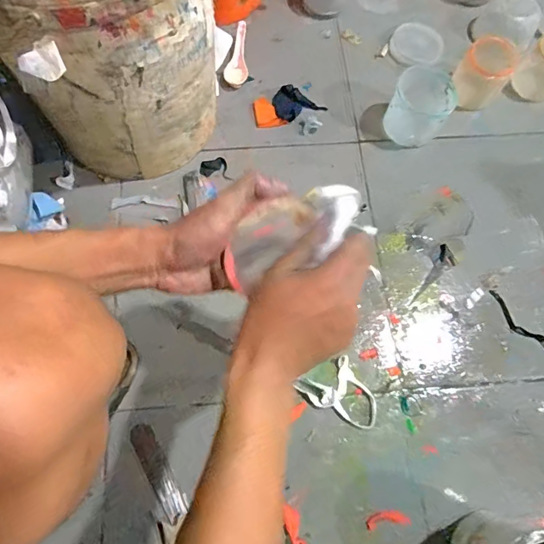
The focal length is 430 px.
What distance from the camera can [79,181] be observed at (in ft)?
2.23

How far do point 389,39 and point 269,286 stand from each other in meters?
0.67

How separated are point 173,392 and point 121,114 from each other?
0.38m

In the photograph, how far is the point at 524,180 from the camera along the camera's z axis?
0.71 meters

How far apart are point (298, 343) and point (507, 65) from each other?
641mm

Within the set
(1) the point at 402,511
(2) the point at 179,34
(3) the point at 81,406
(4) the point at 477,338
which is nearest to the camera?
(3) the point at 81,406

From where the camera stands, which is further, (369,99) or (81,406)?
(369,99)

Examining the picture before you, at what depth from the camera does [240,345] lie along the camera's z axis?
1.073 feet

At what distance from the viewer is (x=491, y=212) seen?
0.69m

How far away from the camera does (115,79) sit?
463mm

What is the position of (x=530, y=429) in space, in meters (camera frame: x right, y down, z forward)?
(0.343, 0.208, 0.602)

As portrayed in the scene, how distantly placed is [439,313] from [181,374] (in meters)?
0.38

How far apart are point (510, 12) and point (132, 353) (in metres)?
0.86

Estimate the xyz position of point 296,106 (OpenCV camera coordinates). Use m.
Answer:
(0.043, -0.286, 0.724)

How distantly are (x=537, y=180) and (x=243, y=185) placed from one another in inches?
23.84

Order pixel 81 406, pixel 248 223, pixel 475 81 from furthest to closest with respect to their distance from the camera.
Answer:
pixel 475 81 → pixel 248 223 → pixel 81 406

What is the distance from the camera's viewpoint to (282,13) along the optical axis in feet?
2.56

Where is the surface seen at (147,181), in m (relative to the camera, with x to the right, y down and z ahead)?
(-0.207, -0.151, 0.697)

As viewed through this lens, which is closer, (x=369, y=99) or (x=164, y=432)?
(x=164, y=432)

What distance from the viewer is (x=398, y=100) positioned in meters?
0.71

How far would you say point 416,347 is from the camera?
63.1 cm

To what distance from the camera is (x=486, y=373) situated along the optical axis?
629 mm

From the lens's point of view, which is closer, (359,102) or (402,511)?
(402,511)
